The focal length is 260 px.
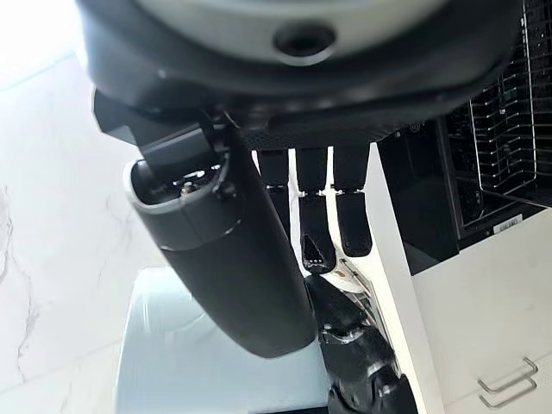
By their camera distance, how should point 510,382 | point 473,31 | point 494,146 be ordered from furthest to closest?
point 510,382
point 494,146
point 473,31

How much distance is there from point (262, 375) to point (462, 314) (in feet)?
1.754

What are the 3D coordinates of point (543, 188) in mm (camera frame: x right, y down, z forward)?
(453, -46, 429)

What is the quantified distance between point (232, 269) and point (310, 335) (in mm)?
45

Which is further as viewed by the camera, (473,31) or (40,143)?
(40,143)

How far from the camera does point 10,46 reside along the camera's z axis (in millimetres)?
633

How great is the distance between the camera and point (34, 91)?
2.199ft

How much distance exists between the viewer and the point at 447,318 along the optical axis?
0.493 meters

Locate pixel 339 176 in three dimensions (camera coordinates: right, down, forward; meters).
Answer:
(0.038, -0.023, 0.149)

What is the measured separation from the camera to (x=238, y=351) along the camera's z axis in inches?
4.89

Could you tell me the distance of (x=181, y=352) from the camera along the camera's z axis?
0.402 feet

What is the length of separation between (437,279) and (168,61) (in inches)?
21.22

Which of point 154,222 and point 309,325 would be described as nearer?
point 154,222

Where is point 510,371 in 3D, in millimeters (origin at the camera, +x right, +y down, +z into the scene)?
(530, 348, 571)

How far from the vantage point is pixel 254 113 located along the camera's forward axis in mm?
52

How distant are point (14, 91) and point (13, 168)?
201mm

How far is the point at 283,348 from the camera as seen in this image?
0.087 meters

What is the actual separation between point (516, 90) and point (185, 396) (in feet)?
1.804

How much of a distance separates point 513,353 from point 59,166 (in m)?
1.213

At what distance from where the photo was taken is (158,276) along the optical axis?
0.469 ft

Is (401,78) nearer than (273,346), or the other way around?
(401,78)

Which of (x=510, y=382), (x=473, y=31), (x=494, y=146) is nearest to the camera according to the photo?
(x=473, y=31)

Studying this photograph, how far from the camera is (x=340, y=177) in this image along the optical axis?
149 mm
